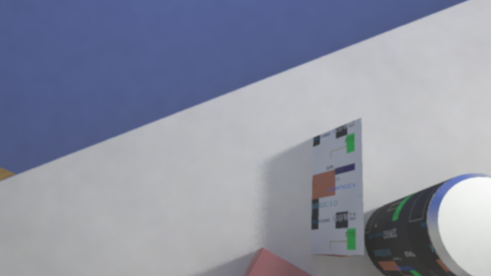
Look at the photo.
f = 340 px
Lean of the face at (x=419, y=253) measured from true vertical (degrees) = 0
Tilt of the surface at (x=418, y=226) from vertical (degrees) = 0
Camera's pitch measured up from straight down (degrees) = 22
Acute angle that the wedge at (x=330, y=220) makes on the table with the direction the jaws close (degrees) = 84
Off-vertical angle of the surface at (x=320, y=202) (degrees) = 28
